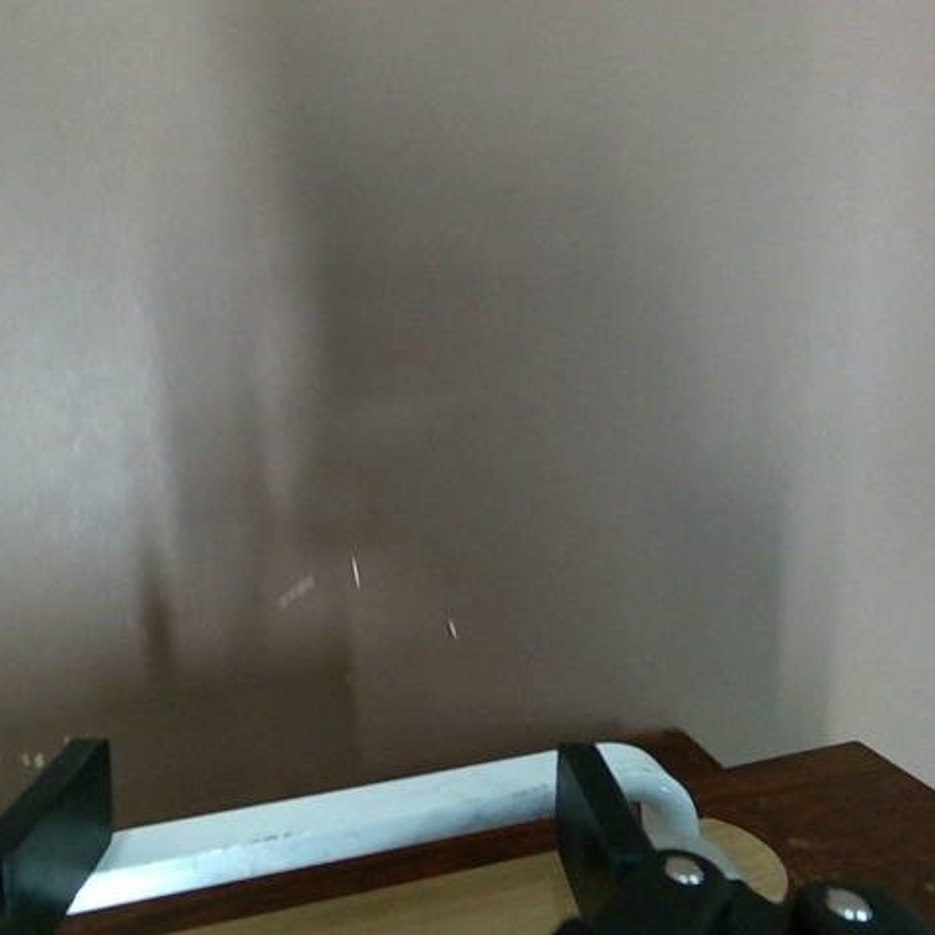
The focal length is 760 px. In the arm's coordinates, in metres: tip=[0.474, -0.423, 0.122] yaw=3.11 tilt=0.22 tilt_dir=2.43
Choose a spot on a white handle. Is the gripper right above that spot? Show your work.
White handle: at (378, 819)
Going straight down, the gripper lands at: (336, 761)
Error right in the image ≈ 0.006 m
Error up in the image ≈ -0.005 m
Image right, in the arm's axes = (cos(yaw), sin(yaw)) = (cos(3.11), sin(3.11)) = (-1.000, 0.032)
Image up, in the arm's axes = (-sin(yaw), cos(yaw)) = (-0.032, -1.000)
Move = error right × image right + error up × image up = 0.006 × (-1.000, 0.032) + (-0.005) × (-0.032, -1.000) = (-0.006, 0.005) m
Goal = tip + move = (0.474, -0.423) + (-0.006, 0.005) = (0.468, -0.418) m
Length of the move = √((-0.006)² + 0.005²) = 0.008 m
Lined up (within 0.02 m)? 0.008 < 0.02, so yes
